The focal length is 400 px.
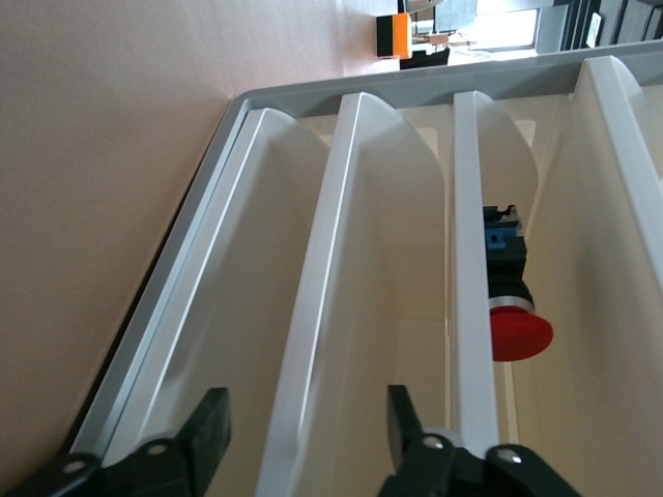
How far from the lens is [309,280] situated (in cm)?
18.1

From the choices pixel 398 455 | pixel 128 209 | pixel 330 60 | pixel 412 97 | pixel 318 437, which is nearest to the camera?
pixel 398 455

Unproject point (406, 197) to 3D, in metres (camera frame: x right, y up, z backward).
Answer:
(0.050, 0.039, -0.279)

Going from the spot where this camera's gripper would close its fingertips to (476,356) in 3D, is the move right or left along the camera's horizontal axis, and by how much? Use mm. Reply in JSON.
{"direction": "right", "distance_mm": 64}

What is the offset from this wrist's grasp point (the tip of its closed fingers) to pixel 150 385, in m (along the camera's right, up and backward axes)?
(-0.067, 0.006, -0.004)

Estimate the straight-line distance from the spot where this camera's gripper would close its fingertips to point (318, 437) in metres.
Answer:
0.01

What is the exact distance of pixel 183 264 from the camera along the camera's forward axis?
198 millimetres

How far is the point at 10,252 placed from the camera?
0.13 meters

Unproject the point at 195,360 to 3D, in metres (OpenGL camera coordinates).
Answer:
(-0.065, -0.050, -0.185)

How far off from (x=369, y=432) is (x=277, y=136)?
7.80 inches

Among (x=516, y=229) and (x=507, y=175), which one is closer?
(x=516, y=229)

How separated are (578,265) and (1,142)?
0.836 feet

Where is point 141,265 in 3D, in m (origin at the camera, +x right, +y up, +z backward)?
(-0.093, -0.006, -0.193)

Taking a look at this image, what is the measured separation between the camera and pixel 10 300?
0.13 m

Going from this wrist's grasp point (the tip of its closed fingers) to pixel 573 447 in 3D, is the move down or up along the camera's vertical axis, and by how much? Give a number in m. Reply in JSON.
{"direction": "down", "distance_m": 0.041}

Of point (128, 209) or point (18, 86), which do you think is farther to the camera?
point (128, 209)

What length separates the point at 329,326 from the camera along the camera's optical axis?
0.596 feet

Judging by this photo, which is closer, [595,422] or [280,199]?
[595,422]

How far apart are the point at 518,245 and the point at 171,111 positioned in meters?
0.20

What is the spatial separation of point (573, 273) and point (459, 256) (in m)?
0.09

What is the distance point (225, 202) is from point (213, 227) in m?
0.02

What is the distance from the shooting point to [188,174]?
22.7 cm

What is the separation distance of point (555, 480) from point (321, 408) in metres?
0.09

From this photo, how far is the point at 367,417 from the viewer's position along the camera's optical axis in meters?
0.24

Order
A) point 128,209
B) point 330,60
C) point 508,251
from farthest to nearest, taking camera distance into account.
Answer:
point 330,60 > point 508,251 > point 128,209

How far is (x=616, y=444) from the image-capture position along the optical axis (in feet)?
0.55

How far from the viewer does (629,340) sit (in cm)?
15.8
